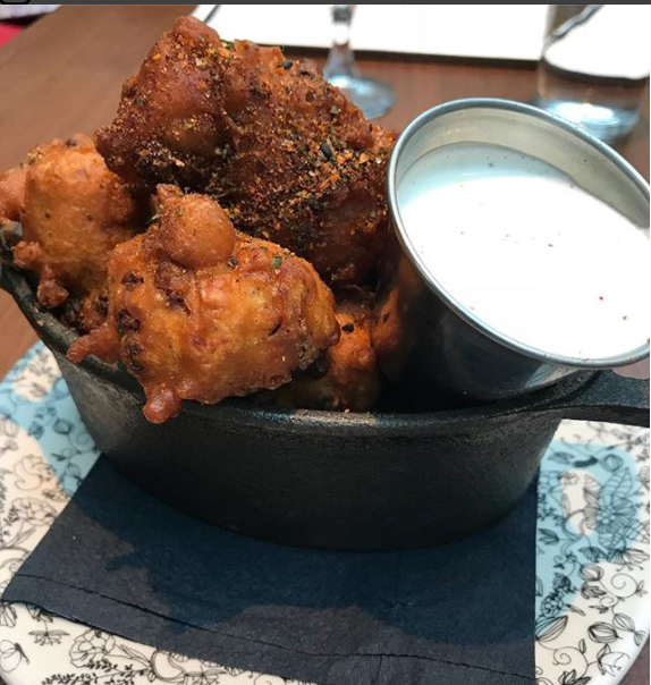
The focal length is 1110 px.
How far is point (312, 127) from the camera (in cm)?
23.1
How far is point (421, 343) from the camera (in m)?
0.226
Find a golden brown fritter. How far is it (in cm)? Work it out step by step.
Position in the image: (258, 146)
Endpoints: (137, 74), (385, 223)
Size in the image = sqrt((385 - 137)^2 + (223 - 74)^2) = 289 px
Actual size ≈ 6.0 cm
Depth = focal length * actual size / size in the image = 1110 * 6.0 / 289 = 23.0 cm
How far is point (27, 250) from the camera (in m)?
0.243
